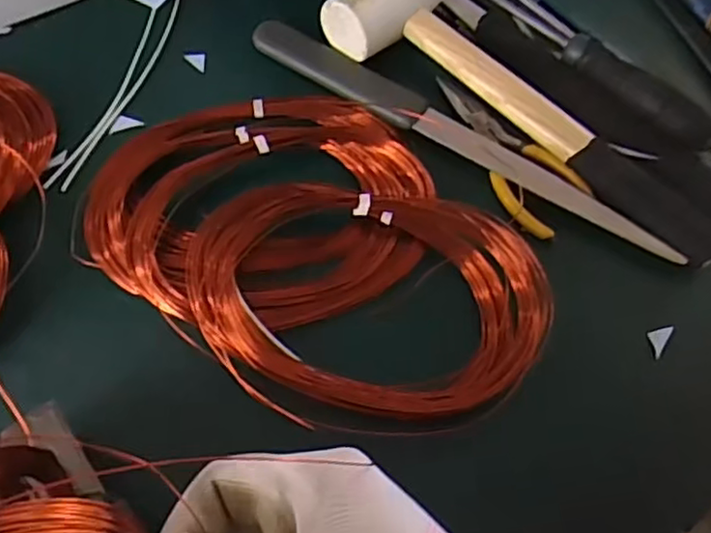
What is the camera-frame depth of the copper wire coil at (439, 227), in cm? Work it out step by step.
Edges: (189, 305), (553, 305)
Real size parallel to the image plane ≈ 18.1 cm
Size in the image = 553 - 189 = 364 px
Focal length ≈ 670 px
Distance = focal length × real size / size in the image = 670 × 18.1 / 364 = 33.3 cm
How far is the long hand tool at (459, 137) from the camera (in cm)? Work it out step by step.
Edges: (257, 30), (686, 260)
Real size parallel to the image plane ≈ 28.1 cm
Size in the image = √((686 - 257)² + (260 - 30)²) = 487 px
Distance = focal length × real size / size in the image = 670 × 28.1 / 487 = 38.7 cm
